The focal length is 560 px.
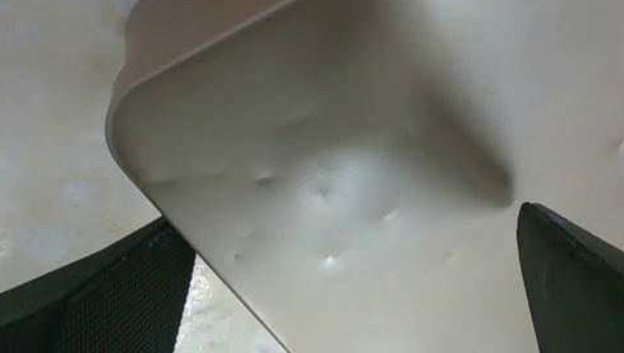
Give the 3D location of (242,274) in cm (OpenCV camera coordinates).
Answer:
(-1.6, 2.4, 13.9)

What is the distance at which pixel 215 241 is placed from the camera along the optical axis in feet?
0.434

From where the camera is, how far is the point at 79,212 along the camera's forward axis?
0.194 m

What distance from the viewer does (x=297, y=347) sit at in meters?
0.159

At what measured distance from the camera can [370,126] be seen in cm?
12.5

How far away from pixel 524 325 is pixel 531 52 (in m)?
0.096

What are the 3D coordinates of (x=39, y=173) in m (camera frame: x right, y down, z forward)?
(-0.085, -0.001, 0.182)

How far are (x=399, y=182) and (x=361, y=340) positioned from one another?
54 millimetres

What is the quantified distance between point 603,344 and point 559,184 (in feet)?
0.206

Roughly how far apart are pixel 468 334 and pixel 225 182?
96 mm

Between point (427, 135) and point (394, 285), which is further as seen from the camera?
point (394, 285)

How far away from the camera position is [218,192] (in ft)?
0.411

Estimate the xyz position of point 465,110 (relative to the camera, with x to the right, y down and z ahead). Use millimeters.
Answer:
(36, -16, 129)

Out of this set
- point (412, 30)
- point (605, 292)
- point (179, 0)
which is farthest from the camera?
point (179, 0)

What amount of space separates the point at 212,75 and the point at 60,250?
0.394 ft

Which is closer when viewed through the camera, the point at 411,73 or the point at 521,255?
the point at 411,73

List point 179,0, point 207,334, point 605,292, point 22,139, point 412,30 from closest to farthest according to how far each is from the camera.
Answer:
point 605,292, point 412,30, point 179,0, point 22,139, point 207,334

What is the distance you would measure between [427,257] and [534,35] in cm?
6.4

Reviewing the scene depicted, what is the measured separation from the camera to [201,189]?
0.124 m

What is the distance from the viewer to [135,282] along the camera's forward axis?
0.112 m

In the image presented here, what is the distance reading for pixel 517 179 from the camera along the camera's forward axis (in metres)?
0.144

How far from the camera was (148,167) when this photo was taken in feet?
0.389

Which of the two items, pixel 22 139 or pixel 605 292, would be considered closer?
pixel 605 292
